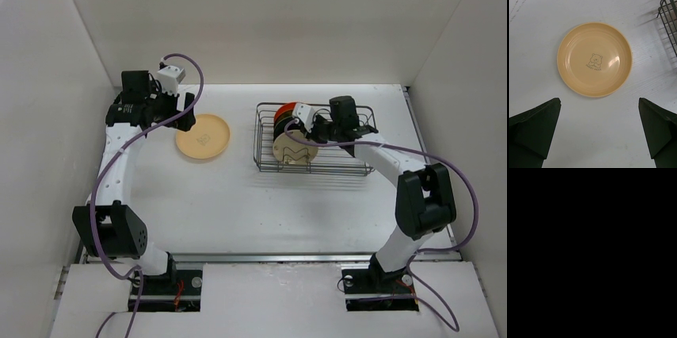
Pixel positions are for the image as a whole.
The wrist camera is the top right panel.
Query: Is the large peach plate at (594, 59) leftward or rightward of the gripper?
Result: left
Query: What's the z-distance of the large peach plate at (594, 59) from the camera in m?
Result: about 0.382 metres
